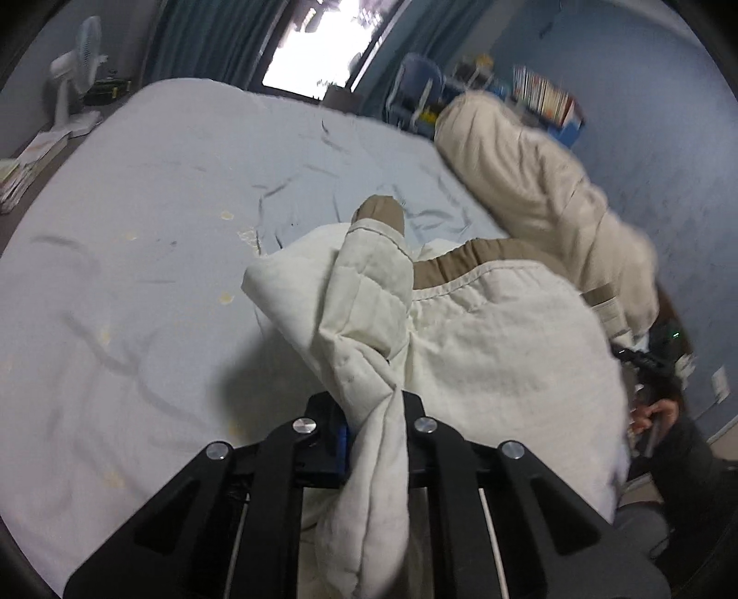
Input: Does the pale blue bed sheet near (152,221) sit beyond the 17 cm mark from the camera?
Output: yep
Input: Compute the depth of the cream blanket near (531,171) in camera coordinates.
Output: 69.7 cm or so.
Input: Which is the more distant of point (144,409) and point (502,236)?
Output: Point (502,236) is more distant.
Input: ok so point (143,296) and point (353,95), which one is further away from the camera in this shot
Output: Looks like point (353,95).
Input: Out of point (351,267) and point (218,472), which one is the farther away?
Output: I think point (351,267).
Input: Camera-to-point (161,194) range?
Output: Somewhere near 24.6 cm.
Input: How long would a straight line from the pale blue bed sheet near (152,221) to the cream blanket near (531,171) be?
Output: Around 91.5 cm, point to point.
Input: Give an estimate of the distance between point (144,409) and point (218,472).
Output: Around 10.3 cm, point to point.
